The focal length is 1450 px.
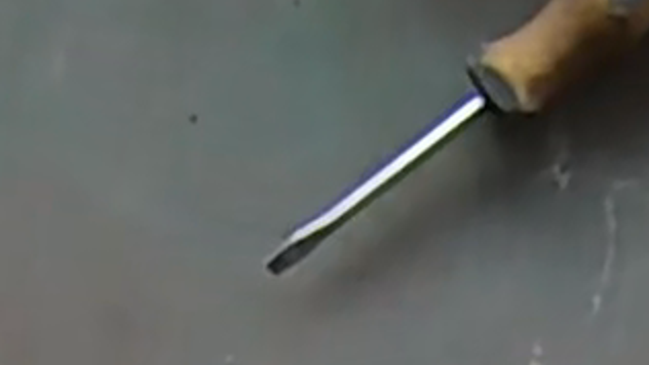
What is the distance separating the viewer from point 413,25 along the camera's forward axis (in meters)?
0.39

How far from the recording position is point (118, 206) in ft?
1.33

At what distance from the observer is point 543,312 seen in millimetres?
381

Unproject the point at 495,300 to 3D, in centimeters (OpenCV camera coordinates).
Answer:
(4.5, 3.1, 38.4)

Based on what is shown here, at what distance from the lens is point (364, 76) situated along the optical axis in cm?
39.6

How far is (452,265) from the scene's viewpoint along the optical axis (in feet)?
1.27

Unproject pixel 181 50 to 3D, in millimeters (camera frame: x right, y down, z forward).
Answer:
(-38, -36, 405)

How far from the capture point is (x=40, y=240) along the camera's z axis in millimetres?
409

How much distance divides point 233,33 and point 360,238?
0.07 m

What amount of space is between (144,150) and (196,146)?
0.01 meters

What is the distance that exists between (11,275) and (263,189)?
0.07 m

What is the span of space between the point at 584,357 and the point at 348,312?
64 millimetres

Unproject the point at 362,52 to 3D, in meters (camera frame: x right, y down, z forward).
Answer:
(0.010, -0.035, 0.397)

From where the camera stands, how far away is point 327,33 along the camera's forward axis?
0.40 meters

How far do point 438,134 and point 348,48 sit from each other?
40mm

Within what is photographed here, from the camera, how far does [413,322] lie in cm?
38.6

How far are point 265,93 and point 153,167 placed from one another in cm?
3.7

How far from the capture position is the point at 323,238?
0.38m
